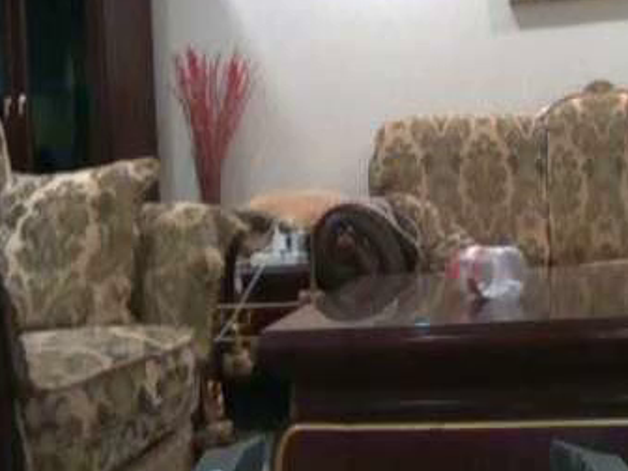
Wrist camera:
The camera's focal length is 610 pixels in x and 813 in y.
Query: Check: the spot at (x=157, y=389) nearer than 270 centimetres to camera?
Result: yes
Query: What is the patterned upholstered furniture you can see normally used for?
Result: Sitting on
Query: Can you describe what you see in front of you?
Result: I see a living room with patterned upholstered seating, a dark glossy table with a small clear and pinkish item on it, and tall red decorative stems against a pale wall.
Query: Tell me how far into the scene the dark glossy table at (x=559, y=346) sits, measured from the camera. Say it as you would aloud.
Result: seventy-four centimetres
